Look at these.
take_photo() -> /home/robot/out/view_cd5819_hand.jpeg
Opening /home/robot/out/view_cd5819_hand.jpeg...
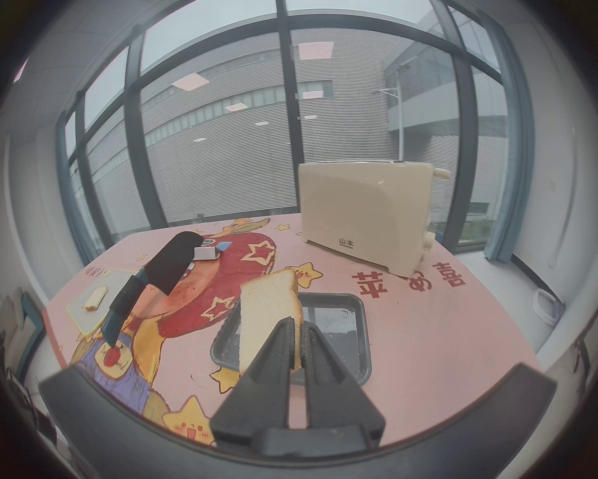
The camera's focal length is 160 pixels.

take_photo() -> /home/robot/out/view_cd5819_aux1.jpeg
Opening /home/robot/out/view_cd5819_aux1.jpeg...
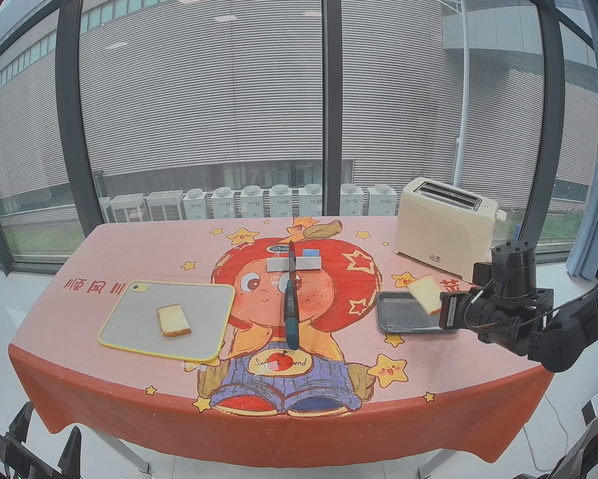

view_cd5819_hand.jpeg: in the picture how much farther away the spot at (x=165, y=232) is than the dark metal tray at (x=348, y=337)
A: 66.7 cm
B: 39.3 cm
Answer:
B
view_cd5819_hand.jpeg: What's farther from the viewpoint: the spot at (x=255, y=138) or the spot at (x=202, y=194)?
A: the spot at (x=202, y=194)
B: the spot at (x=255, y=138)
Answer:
A
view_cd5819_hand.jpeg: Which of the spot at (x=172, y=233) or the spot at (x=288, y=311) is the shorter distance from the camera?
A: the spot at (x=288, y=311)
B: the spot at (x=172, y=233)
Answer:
A
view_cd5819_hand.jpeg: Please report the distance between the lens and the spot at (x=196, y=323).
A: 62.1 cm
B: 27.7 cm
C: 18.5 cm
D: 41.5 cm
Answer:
C
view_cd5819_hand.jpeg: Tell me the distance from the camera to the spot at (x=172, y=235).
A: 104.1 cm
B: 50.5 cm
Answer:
B
